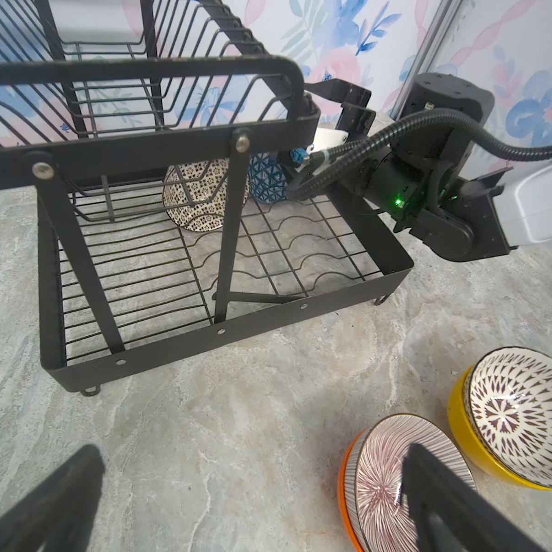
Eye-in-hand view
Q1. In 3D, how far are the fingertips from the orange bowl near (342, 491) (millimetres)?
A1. 202

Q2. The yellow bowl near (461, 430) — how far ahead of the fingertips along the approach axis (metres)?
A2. 0.146

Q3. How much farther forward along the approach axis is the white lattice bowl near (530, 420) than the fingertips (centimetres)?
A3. 16.1

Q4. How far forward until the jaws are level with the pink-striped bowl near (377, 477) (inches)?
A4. 4.5

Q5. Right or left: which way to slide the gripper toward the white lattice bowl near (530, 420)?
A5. right

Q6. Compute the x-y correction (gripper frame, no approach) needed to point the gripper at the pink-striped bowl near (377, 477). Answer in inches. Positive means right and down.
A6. [4.6, 7.3]

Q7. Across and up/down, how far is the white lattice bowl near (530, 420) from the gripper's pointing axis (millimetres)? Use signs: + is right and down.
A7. [290, 174]

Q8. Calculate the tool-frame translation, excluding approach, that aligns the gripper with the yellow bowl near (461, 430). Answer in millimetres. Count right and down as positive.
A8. [208, 169]

